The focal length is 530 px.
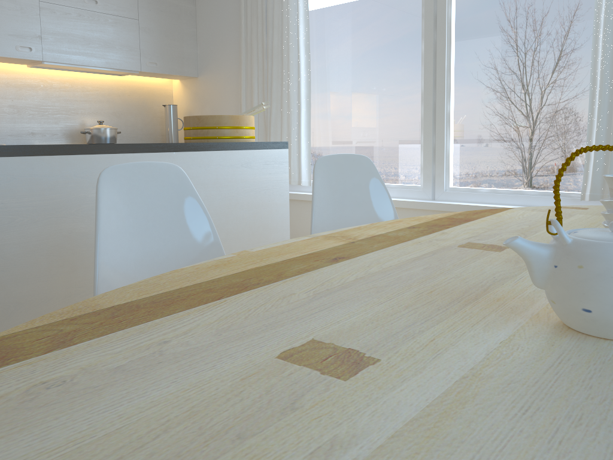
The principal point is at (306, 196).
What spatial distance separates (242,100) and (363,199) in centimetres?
267

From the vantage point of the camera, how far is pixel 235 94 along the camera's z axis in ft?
15.0

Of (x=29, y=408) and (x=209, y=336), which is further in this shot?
(x=209, y=336)

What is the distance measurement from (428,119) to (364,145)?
556mm

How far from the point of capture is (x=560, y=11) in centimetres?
298

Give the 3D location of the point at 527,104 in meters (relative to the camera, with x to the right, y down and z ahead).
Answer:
(1.31, -0.54, 3.14)

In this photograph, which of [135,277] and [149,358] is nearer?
[149,358]

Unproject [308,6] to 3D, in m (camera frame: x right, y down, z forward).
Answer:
(0.02, -1.42, 3.96)

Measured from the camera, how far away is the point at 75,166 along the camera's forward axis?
1966 millimetres

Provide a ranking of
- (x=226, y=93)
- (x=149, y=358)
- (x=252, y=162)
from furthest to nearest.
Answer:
1. (x=226, y=93)
2. (x=252, y=162)
3. (x=149, y=358)

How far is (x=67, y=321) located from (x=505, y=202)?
2.99 meters

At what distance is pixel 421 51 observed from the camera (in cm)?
352

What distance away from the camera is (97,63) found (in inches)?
162

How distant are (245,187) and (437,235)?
1.55 meters

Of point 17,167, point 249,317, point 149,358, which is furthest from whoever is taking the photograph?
point 17,167

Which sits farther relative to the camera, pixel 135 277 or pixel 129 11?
pixel 129 11

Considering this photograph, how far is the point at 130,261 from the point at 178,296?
610 millimetres

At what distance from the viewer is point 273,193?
2803 mm

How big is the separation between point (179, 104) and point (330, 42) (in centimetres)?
178

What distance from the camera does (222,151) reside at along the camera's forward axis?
8.25 ft

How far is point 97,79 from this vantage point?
4527mm

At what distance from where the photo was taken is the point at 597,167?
276 cm

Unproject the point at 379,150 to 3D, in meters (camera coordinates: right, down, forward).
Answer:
(0.52, -0.33, 3.81)
